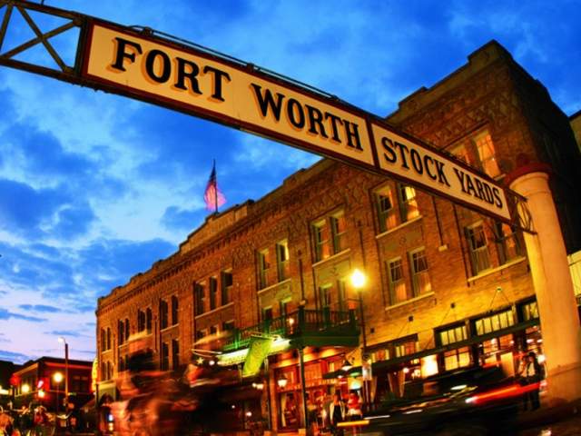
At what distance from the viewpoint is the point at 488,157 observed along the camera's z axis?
71.0ft

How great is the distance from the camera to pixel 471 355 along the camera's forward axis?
20625 mm

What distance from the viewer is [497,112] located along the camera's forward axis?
21375 millimetres

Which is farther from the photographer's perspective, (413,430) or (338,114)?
(413,430)

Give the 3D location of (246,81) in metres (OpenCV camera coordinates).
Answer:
(-0.49, -1.53, 6.50)

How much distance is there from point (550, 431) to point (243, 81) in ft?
23.8

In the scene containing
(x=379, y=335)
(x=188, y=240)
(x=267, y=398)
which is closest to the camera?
(x=379, y=335)

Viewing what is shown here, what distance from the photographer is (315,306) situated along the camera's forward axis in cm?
2744

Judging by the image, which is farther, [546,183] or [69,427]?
[69,427]

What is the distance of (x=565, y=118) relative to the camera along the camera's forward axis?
989 inches

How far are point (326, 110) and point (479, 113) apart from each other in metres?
16.3

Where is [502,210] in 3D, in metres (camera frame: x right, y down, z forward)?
(4.10, -0.15, 11.24)

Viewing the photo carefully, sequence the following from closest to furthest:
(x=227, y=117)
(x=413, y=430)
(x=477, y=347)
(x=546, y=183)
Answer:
(x=227, y=117) → (x=413, y=430) → (x=546, y=183) → (x=477, y=347)

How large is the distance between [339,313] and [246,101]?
786 inches

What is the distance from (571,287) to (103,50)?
11.0 meters

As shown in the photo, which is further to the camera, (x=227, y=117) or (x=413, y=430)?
(x=413, y=430)

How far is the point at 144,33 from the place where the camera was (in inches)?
226

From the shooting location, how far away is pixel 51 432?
20469 millimetres

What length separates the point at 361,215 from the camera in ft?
85.6

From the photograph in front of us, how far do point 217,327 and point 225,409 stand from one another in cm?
2796

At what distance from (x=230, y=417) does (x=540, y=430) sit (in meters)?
5.84

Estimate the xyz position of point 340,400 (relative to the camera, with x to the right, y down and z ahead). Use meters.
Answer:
(2.07, 7.50, 23.95)

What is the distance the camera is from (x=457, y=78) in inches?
901
